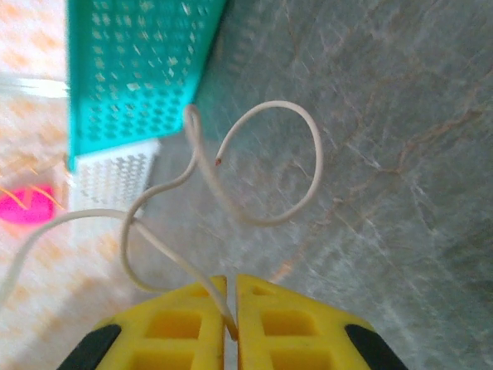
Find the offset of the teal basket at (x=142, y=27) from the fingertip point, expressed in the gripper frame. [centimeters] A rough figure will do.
left 6, up 6, forward 16
